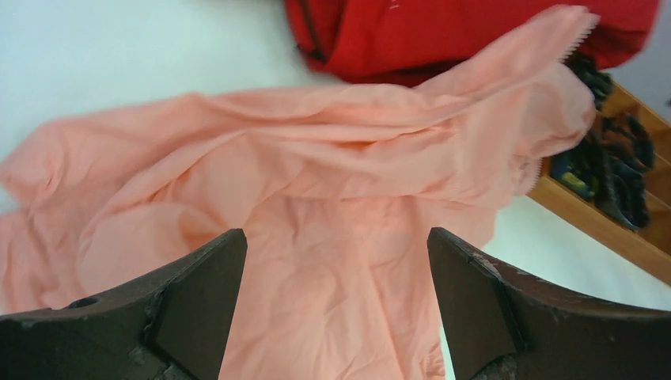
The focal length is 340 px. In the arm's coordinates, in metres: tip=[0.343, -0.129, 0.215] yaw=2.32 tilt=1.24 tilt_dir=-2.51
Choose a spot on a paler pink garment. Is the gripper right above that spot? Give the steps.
Paler pink garment: pixel (334, 168)
Where the gripper would land: (277, 272)
Offset right in the picture ≈ 0.041 m
Offset up in the picture ≈ 0.089 m
Picture right, in the arm's axes = (cos(yaw), sin(yaw)) = (cos(2.32), sin(2.32)) = (-0.681, 0.732)
Picture up, in the arm's axes = (-sin(yaw), cos(yaw)) = (-0.732, -0.681)
Move = offset right × picture right + offset up × picture up = 0.041 × (-0.681, 0.732) + 0.089 × (-0.732, -0.681) = (-0.093, -0.031) m
New position = tip + move = (0.343, -0.129) + (-0.093, -0.031) = (0.250, -0.160) m
Distance to move = √((-0.093)² + (-0.031)²) = 0.098 m
Lined up (within 0.02 m)? 0.098 ≥ 0.02, so no
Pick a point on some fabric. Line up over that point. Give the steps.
Fabric: pixel (376, 41)
Where the gripper would land: (277, 272)
Offset right in the picture ≈ 0.085 m
Offset up in the picture ≈ 0.238 m
Picture right, in the arm's axes = (cos(yaw), sin(yaw)) = (cos(2.32), sin(2.32)) = (-0.681, 0.732)
Picture up, in the arm's axes = (-sin(yaw), cos(yaw)) = (-0.732, -0.681)
Move = offset right × picture right + offset up × picture up = 0.085 × (-0.681, 0.732) + 0.238 × (-0.732, -0.681) = (-0.232, -0.100) m
New position = tip + move = (0.343, -0.129) + (-0.232, -0.100) = (0.111, -0.229) m
Distance to move = √((-0.232)² + (-0.100)²) = 0.253 m
Lined up before moving (within 0.02 m)? 0.253 ≥ 0.02, so no
